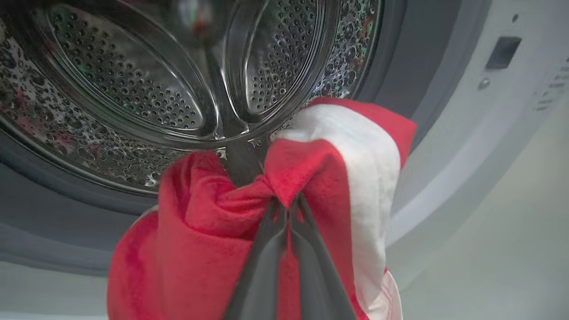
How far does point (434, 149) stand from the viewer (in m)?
0.203

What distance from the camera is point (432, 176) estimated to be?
21.6 centimetres

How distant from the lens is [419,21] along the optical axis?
5.40 inches

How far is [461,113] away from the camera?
0.182 m

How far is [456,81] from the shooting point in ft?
0.528

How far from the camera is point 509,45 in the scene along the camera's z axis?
0.153 m

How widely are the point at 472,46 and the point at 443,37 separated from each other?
0.031 metres

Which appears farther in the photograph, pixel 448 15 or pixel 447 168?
pixel 447 168

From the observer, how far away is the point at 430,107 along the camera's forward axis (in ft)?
0.554

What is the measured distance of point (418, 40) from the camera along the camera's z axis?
0.469 feet

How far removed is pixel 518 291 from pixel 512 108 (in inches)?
21.71

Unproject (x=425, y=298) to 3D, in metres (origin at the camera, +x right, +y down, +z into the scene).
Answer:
(0.298, 0.274, 0.454)

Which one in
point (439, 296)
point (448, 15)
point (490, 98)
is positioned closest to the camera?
point (448, 15)

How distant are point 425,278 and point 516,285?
0.219 meters

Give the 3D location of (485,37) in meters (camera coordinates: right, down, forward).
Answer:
(0.140, -0.095, 0.144)

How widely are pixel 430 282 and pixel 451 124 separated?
45.5 centimetres

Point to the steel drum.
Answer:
(134, 89)

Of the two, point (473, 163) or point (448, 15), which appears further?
point (473, 163)
